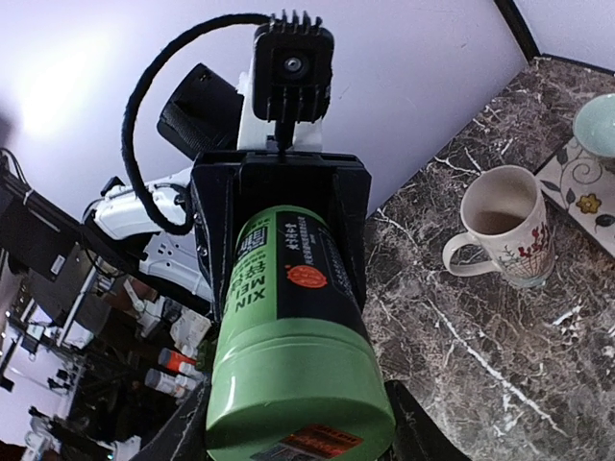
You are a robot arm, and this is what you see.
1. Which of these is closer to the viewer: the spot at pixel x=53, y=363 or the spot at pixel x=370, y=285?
The spot at pixel x=370, y=285.
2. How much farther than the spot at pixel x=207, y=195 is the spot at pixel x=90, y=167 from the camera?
43.0 cm.
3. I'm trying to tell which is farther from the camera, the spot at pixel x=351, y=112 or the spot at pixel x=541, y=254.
The spot at pixel x=351, y=112.
